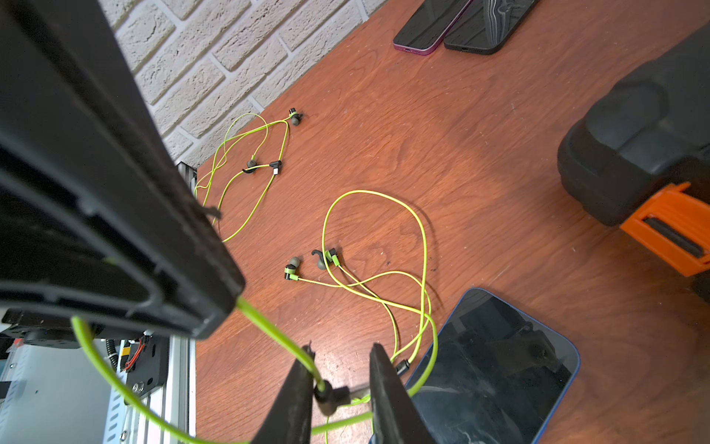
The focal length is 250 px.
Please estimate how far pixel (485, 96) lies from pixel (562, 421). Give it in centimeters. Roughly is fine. roughly 25 cm
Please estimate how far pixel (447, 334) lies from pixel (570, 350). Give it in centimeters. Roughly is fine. roughly 7 cm
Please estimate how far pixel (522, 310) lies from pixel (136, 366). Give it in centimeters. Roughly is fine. roughly 45 cm
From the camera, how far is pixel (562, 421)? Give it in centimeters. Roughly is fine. roughly 15 cm
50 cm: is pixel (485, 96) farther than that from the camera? no
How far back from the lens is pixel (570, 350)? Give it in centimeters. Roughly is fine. roughly 15 cm
